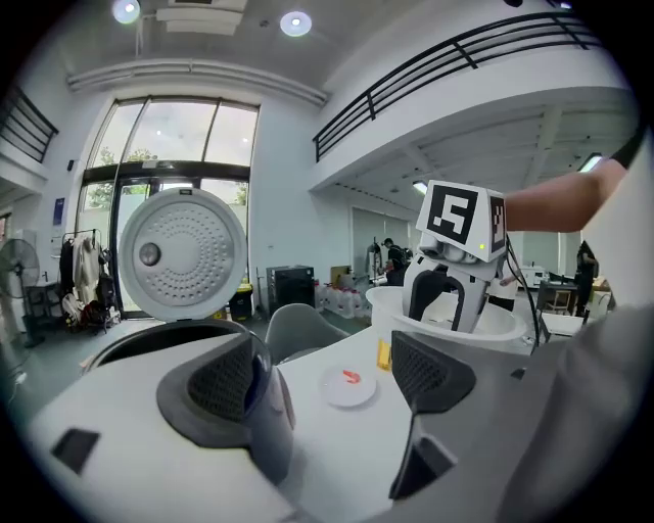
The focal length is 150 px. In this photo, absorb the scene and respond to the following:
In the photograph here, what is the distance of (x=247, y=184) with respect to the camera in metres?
2.797

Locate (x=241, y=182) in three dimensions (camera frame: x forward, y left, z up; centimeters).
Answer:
(273.7, 170.3, 157.6)

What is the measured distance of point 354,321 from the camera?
2731 millimetres

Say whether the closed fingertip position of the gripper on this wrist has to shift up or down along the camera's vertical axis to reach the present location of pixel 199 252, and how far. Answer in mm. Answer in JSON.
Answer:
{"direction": "up", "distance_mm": 68}

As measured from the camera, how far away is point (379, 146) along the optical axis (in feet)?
5.539

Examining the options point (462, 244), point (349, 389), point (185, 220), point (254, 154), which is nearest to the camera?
point (462, 244)

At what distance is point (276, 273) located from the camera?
6.683 feet

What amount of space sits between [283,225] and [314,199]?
0.964 meters

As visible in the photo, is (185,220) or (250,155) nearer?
(185,220)

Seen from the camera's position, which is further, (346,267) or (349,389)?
(346,267)

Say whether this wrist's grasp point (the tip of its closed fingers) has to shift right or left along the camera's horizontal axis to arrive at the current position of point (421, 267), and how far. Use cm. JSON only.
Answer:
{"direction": "right", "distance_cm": 13.1}

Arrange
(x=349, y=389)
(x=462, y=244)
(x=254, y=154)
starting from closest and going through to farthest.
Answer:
1. (x=462, y=244)
2. (x=349, y=389)
3. (x=254, y=154)

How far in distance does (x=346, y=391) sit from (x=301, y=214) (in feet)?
10.618

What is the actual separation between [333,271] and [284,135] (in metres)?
3.392

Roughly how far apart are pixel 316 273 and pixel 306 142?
313.0 centimetres

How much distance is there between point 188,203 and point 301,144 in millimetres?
3891

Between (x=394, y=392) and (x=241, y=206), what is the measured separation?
3.382m

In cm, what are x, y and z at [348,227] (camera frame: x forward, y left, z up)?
(403.3, -60.9, 86.8)

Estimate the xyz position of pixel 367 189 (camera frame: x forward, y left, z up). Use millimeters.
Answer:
(3972, -1134, 1936)

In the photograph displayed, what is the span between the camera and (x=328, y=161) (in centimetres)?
262.7

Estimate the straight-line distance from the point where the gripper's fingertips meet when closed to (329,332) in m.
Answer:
0.924

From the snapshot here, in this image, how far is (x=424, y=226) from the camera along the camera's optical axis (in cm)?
17.4

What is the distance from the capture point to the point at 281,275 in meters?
2.076

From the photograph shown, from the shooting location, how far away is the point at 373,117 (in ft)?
6.170

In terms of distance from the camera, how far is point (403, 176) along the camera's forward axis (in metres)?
2.953

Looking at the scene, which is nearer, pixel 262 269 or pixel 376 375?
pixel 376 375

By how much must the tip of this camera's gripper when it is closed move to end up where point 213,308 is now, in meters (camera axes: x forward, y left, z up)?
(0.151, 0.231, -0.044)
